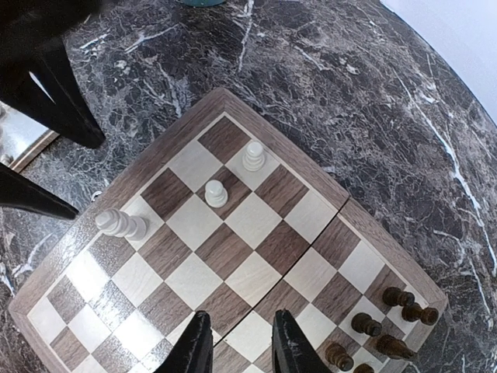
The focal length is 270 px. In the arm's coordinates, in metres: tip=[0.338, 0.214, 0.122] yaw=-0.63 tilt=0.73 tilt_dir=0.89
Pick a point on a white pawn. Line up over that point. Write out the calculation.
White pawn: at (216, 194)
Spot straight below the gripper: (237, 295)
Offset right in the picture ≈ -0.015 m
Offset up in the picture ≈ 0.066 m
Picture right, in the arm's axes = (cos(yaw), sin(yaw)) = (cos(-0.63), sin(-0.63)) = (0.808, -0.589)
Picture up, in the arm's axes = (-sin(yaw), cos(yaw)) = (0.589, 0.808)
Move = offset right × picture right + offset up × picture up = -0.015 × (0.808, -0.589) + 0.066 × (0.589, 0.808) = (0.027, 0.062) m
New position = tip + move = (0.338, 0.214) + (0.027, 0.062) = (0.365, 0.276) m
Length of the move = √(0.027² + 0.062²) = 0.068 m
Lined up before moving (within 0.02 m)? 0.068 ≥ 0.02, so no
